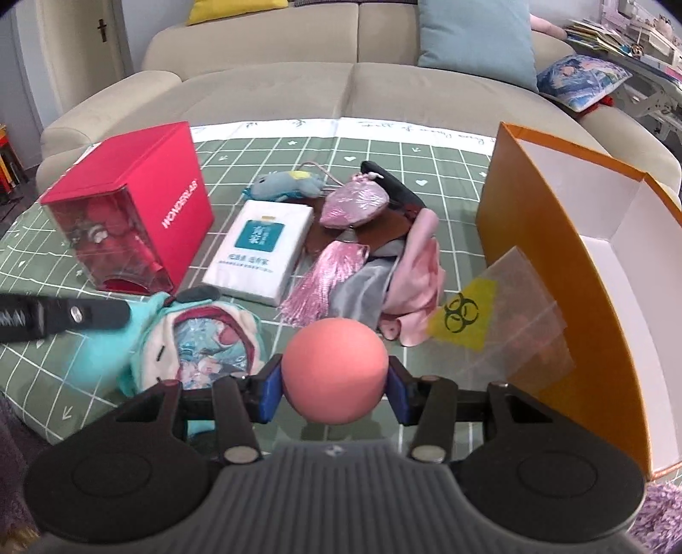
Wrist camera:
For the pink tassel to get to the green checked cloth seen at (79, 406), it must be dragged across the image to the left.
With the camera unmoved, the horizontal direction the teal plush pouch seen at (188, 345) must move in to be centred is right.
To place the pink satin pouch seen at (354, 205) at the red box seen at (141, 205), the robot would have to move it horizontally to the left in the image.
